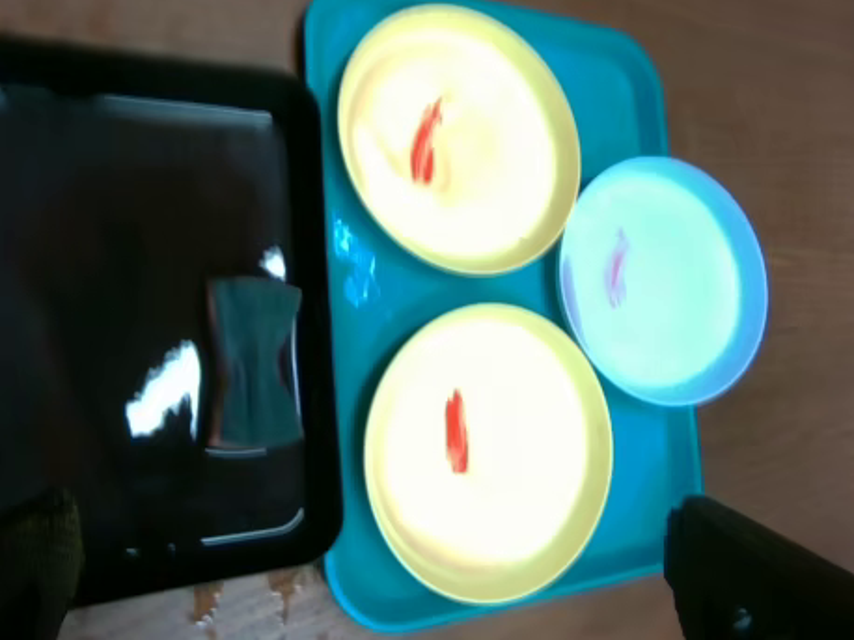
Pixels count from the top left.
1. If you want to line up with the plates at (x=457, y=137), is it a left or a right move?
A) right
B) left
A
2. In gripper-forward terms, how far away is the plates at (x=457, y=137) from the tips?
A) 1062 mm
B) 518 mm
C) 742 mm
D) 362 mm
D
